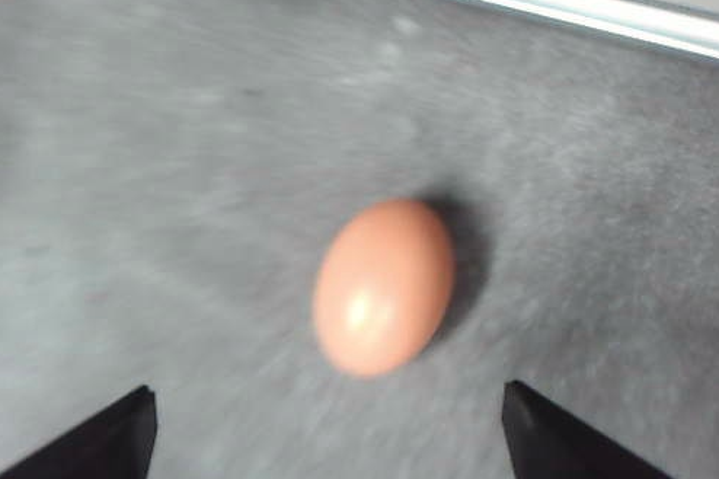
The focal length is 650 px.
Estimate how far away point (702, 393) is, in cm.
20.0
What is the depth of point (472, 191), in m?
0.24
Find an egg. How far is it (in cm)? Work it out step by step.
Location: (383, 286)
Edges: (348, 373), (417, 202)
Size in the image = √((417 - 348)² + (373 - 202)²) = 184 px
True size ≈ 6.0 cm
Distance from the camera = focal length · true size / size in the image = 650 · 6.0 / 184 = 21.2 cm
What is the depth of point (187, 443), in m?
0.26
